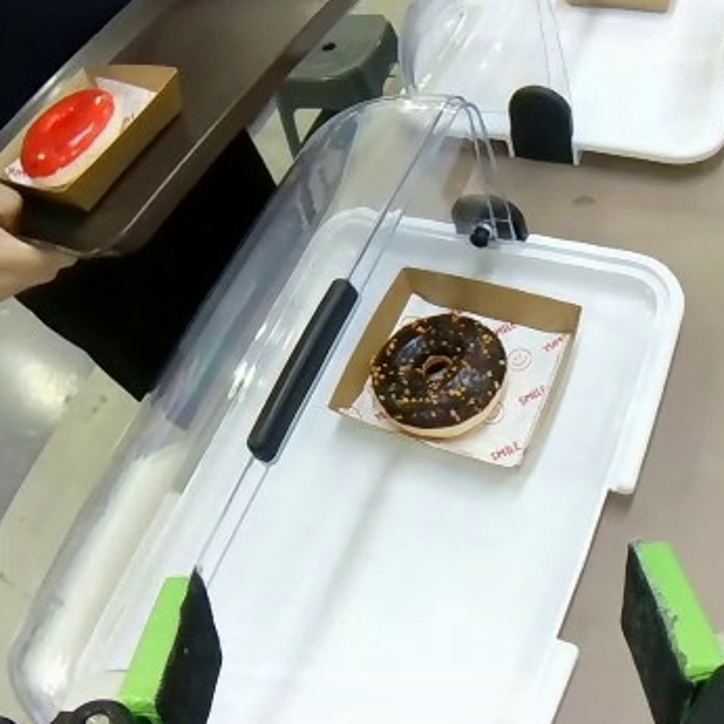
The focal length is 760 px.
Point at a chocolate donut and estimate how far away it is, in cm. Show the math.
Position in the image: (438, 375)
Opposite edges: (371, 375), (505, 375)
Apparent size = 505 − 371 = 134 px
True size ≈ 9.2 cm
Distance = focal length × true size ÷ apparent size = 760 × 9.2 ÷ 134 = 52.2 cm
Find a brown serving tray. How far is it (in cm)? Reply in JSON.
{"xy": [235, 15], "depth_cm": 59.9}
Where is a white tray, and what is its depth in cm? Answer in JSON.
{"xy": [647, 78], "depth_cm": 65.6}
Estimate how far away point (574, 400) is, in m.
0.50
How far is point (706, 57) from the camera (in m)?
0.65
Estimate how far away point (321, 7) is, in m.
0.56
